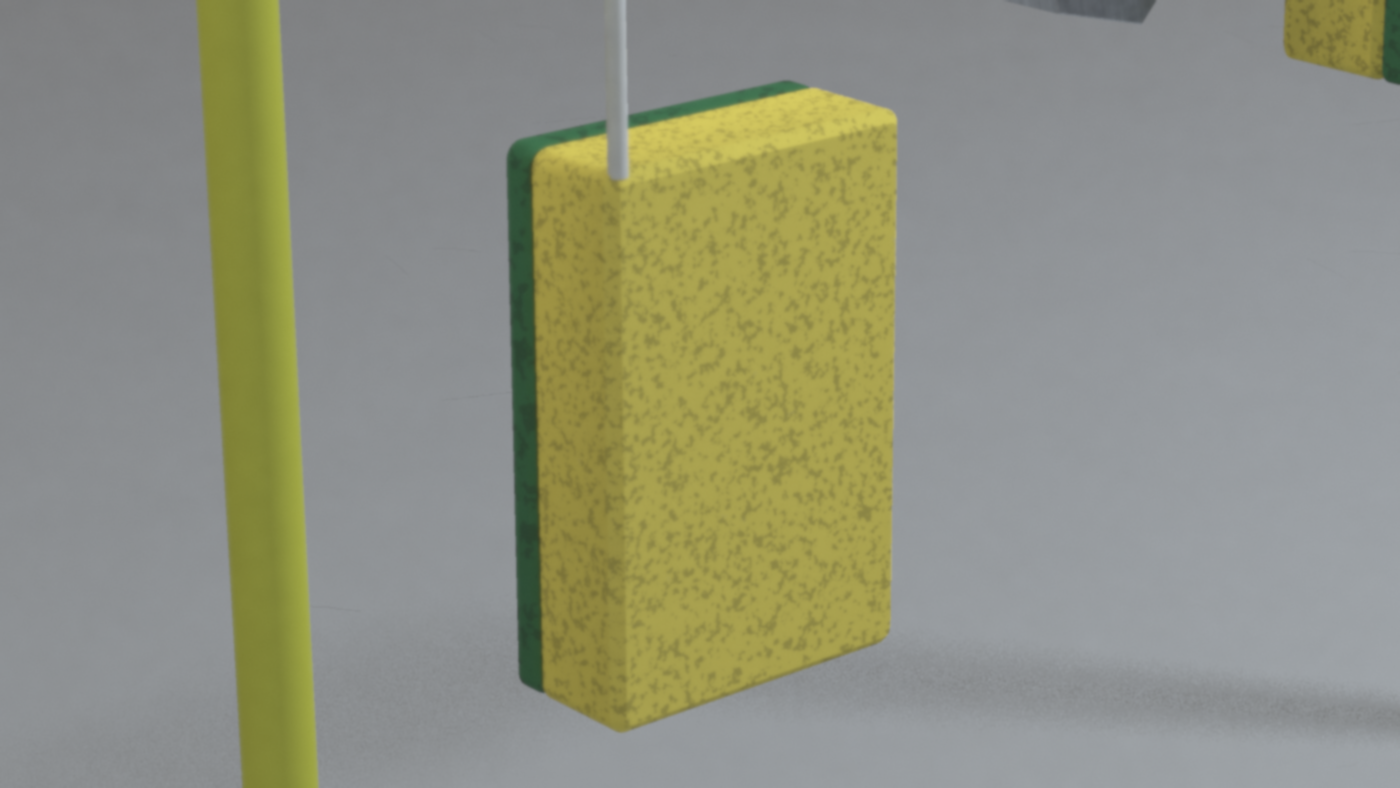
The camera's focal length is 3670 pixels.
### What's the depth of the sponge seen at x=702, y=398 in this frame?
about 60.3 cm

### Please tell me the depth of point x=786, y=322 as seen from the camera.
about 61.1 cm

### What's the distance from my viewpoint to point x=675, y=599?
about 61.1 cm

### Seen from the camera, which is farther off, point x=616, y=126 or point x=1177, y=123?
point x=1177, y=123

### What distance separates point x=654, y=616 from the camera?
about 60.9 cm

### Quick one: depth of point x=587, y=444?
about 59.9 cm

